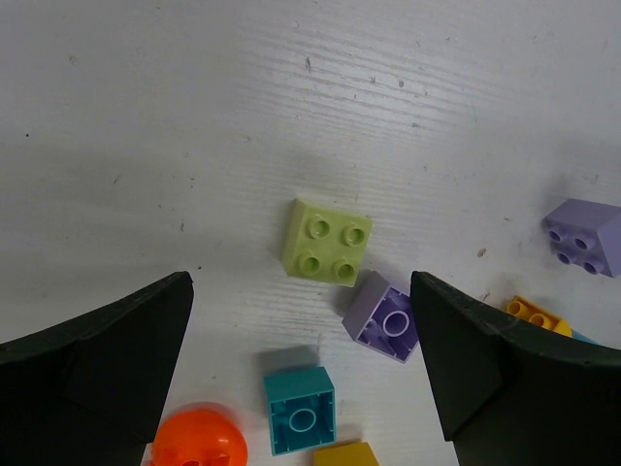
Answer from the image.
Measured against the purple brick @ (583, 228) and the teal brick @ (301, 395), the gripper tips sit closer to the teal brick.
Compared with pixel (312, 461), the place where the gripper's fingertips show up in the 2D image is higher.
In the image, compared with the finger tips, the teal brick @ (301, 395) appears lower.
